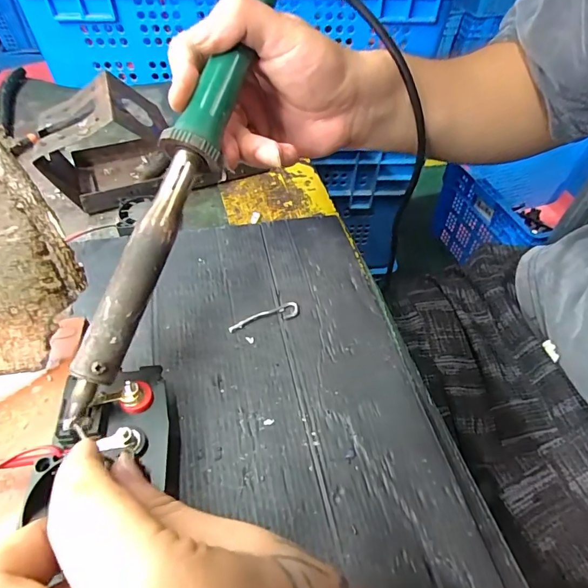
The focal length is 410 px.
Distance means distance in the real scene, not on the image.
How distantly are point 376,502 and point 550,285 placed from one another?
0.30 m

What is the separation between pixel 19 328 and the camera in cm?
21.4

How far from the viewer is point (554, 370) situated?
333mm

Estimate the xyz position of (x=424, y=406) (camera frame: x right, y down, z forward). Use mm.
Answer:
(75, 64, 236)

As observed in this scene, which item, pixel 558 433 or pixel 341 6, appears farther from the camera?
pixel 341 6

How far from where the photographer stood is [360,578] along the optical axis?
0.18m

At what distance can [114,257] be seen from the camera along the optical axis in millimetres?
306

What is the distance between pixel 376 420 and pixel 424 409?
3.0 cm

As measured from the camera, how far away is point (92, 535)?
105 mm

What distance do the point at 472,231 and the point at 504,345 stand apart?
93.5 centimetres

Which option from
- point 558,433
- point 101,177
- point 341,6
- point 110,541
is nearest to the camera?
point 110,541

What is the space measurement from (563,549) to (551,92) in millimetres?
340

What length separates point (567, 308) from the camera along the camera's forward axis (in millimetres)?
359

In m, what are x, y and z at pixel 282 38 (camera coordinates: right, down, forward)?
(-0.006, -0.136, 0.222)

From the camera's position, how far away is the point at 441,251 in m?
1.37

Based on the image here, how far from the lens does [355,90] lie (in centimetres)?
25.4

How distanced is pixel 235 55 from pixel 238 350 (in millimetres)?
167

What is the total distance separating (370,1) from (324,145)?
366mm

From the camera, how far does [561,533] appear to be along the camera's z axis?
29.8 cm

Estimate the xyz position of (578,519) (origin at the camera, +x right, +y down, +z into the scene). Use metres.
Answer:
(0.204, 0.162, 0.297)

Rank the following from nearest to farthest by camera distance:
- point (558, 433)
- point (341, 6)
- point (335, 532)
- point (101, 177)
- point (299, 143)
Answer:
point (335, 532) < point (299, 143) < point (558, 433) < point (101, 177) < point (341, 6)

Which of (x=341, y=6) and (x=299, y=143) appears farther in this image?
(x=341, y=6)

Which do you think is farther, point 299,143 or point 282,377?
point 299,143
